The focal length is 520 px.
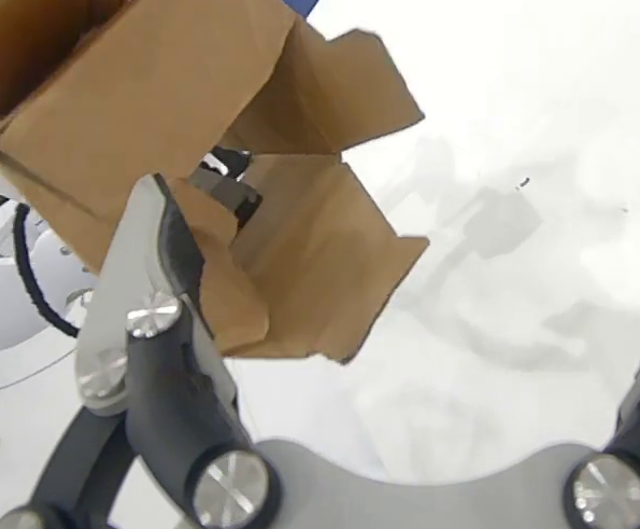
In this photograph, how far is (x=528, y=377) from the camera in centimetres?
31.2

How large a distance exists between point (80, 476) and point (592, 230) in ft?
0.980

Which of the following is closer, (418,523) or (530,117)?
(418,523)

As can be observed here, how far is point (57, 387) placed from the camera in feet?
9.909

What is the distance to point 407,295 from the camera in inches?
15.81

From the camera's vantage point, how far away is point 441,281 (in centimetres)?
38.1

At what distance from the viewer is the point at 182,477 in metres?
0.075

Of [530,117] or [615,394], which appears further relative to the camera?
[530,117]

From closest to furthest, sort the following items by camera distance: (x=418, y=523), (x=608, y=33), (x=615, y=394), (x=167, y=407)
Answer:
1. (x=418, y=523)
2. (x=167, y=407)
3. (x=615, y=394)
4. (x=608, y=33)

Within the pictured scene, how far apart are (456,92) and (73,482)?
410 mm

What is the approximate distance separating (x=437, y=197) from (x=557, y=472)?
1.182 ft

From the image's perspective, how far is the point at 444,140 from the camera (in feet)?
1.367

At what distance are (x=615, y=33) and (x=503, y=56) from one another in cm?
9.5

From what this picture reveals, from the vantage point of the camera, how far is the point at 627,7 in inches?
12.43

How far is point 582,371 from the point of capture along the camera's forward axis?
0.288 metres

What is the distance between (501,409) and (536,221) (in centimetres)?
12.0

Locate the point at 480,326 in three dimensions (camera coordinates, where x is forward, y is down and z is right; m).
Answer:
(0.346, 0.042, 0.110)

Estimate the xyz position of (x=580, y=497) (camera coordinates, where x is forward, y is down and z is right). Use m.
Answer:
(0.058, 0.025, 0.029)

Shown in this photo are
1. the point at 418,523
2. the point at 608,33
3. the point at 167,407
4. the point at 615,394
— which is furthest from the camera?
the point at 608,33

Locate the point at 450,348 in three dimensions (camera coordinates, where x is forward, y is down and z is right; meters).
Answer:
(0.360, 0.057, 0.092)

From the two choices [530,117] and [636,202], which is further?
[530,117]

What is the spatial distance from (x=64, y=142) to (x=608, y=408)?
280 millimetres

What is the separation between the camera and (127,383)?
0.296ft
